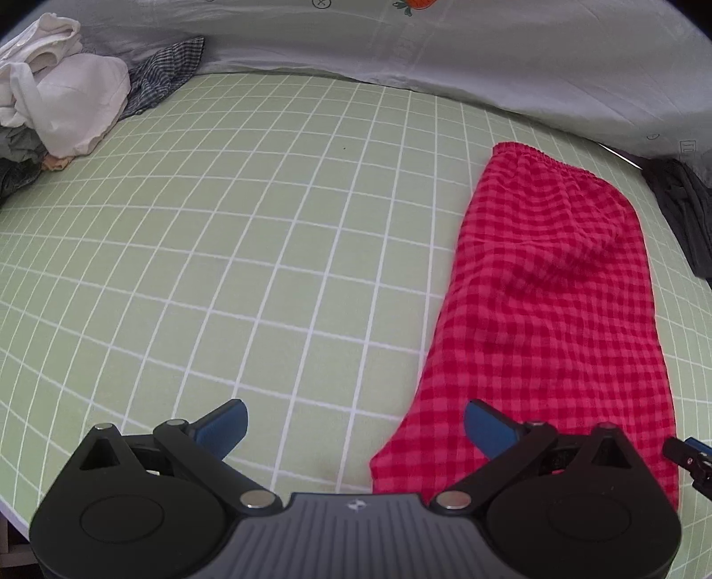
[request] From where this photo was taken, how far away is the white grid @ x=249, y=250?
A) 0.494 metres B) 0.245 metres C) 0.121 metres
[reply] B)
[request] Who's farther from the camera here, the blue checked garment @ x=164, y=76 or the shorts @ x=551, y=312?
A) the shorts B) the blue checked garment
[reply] B)
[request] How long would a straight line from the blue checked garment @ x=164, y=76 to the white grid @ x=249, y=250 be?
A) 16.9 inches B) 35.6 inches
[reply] A)
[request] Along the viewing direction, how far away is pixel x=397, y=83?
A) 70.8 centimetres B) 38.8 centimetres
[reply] B)
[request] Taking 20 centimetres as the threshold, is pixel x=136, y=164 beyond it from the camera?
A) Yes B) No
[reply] A)
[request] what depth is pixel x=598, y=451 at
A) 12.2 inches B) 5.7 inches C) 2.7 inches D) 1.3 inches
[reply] C)
